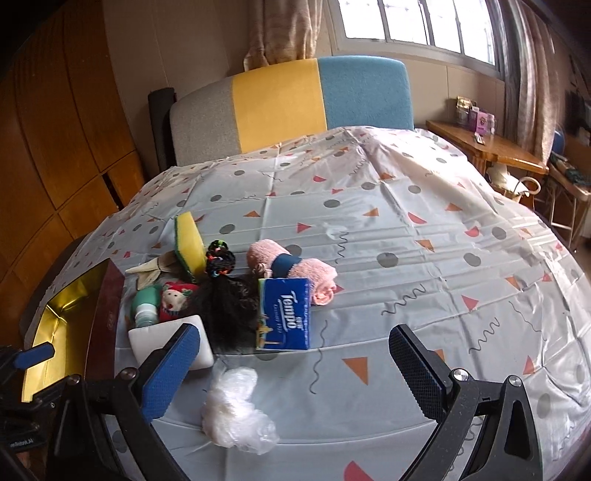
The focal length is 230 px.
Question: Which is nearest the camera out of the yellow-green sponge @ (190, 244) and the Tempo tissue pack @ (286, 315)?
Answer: Tempo tissue pack

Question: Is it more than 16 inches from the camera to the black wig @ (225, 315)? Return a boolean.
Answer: False

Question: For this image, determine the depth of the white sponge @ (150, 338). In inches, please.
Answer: 8.0

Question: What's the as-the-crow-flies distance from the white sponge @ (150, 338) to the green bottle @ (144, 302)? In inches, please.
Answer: 3.0

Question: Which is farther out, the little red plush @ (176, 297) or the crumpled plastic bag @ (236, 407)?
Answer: little red plush

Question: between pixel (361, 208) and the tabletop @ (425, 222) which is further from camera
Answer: pixel (361, 208)

